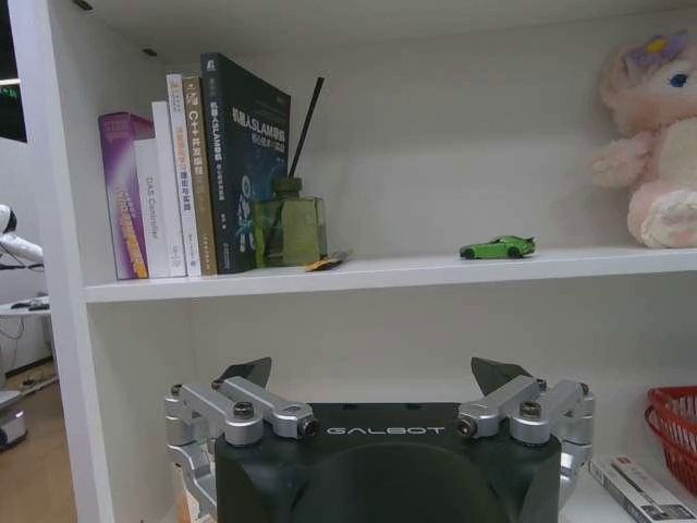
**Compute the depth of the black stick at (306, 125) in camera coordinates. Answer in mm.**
571 millimetres

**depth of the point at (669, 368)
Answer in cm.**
65.6 centimetres

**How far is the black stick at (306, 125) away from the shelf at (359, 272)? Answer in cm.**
24.1 centimetres

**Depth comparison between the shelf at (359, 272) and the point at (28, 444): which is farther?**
the point at (28, 444)

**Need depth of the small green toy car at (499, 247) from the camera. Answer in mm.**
469 millimetres

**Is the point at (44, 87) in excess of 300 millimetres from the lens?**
yes

